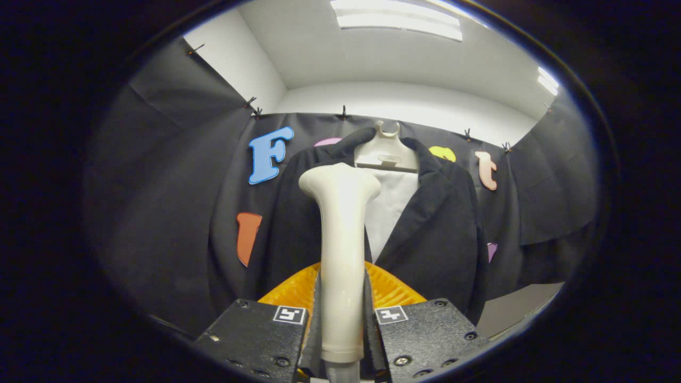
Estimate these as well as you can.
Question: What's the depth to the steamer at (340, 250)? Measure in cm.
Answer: 11.3cm.

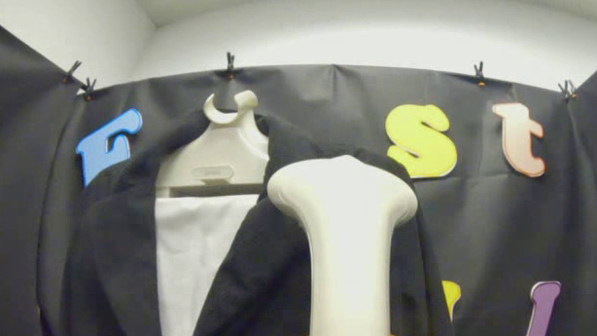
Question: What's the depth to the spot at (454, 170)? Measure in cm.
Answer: 74.8cm.

